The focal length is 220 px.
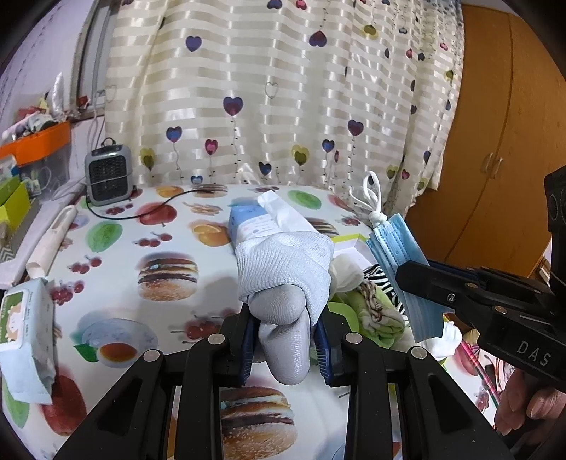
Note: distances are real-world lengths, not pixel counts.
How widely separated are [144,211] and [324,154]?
1.903 feet

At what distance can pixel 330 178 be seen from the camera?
80.1cm

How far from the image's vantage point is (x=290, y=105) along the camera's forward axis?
0.589m

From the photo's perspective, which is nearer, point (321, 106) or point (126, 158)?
point (126, 158)

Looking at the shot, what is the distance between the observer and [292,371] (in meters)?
0.080

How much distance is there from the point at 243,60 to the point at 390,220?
2.053 ft

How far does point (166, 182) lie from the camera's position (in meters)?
0.574

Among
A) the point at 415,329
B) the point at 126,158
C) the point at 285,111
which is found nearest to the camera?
the point at 415,329

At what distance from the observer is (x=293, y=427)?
0.514ft

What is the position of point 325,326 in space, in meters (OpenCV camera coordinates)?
(0.019, 0.037, 0.088)

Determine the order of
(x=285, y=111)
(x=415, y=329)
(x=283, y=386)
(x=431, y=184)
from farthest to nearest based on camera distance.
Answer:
(x=431, y=184) > (x=285, y=111) > (x=283, y=386) > (x=415, y=329)

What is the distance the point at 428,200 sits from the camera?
898 millimetres

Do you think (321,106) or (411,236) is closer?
(411,236)

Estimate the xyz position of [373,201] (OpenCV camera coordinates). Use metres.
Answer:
(0.061, -0.026, 0.136)

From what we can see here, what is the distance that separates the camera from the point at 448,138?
2.376 feet

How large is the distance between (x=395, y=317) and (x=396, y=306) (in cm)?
6.8

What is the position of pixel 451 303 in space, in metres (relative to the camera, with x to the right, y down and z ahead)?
(0.087, 0.032, 0.084)

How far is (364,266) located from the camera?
0.385m

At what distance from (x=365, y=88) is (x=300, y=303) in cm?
84.5

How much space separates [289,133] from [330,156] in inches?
6.40

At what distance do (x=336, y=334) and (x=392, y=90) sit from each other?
3.040 ft

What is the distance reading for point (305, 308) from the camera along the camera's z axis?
8.9 cm

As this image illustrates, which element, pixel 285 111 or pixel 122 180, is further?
pixel 285 111
